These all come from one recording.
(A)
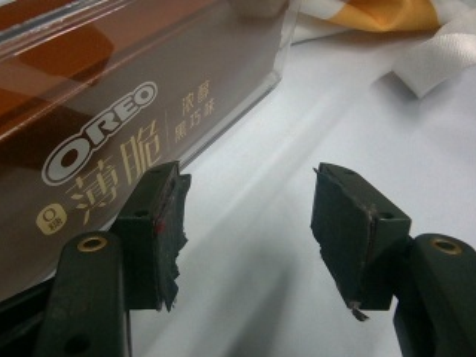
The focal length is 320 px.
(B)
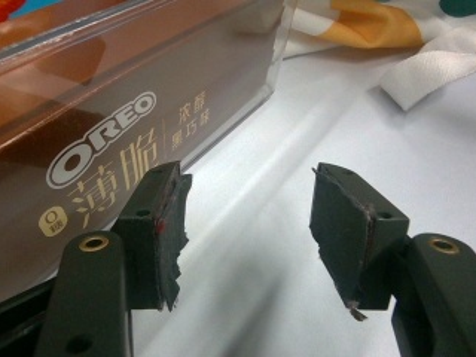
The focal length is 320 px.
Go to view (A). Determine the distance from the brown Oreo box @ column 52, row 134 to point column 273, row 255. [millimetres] Roughly 83 mm.
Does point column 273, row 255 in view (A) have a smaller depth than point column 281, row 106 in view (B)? Yep.
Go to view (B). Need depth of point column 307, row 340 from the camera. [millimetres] Roughly 109 mm.
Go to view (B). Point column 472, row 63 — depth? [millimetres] Roughly 156 mm.
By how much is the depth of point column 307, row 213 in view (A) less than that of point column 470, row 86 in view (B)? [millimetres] 87 mm.
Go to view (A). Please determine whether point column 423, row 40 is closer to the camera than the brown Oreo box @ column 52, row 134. Nope.
